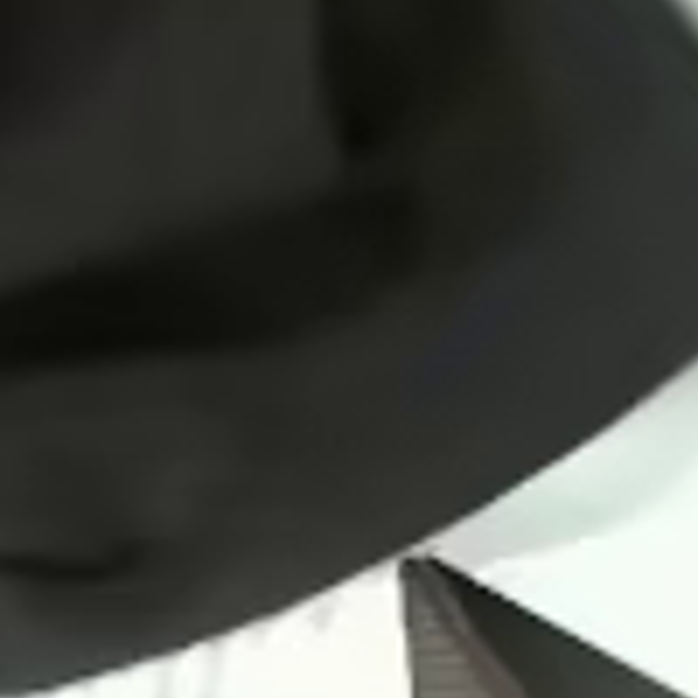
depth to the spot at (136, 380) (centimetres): 25
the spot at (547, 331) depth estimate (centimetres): 22
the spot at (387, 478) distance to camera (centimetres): 25
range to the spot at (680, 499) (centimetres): 23
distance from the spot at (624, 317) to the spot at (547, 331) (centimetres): 1
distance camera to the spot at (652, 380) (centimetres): 22
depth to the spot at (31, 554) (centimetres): 27
